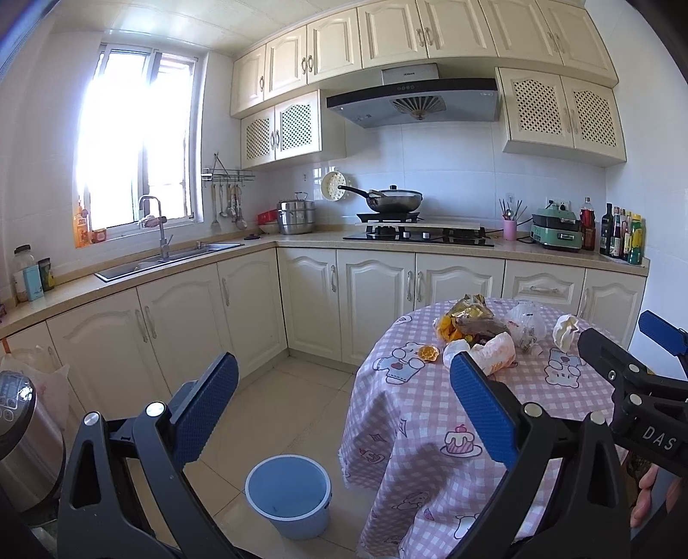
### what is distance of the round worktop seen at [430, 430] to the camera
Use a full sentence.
The z-distance from the camera to the round worktop seen at [430, 430] is 28 centimeters.

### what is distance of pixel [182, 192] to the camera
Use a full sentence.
The z-distance from the camera to pixel [182, 192] is 163 centimeters.

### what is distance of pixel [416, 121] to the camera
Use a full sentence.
The z-distance from the camera to pixel [416, 121] is 146 centimeters.

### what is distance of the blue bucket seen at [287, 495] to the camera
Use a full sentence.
The z-distance from the camera to the blue bucket seen at [287, 495] is 68 centimeters.

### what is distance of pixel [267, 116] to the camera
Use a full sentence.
The z-distance from the camera to pixel [267, 116] is 163 centimeters.

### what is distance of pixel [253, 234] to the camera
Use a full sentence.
The z-distance from the camera to pixel [253, 234] is 201 centimeters.

